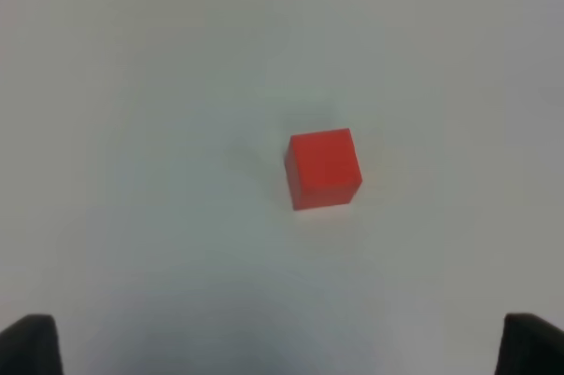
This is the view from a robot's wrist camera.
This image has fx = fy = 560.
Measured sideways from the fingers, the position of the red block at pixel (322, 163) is 0.031 metres right.
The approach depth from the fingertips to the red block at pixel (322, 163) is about 0.235 metres.
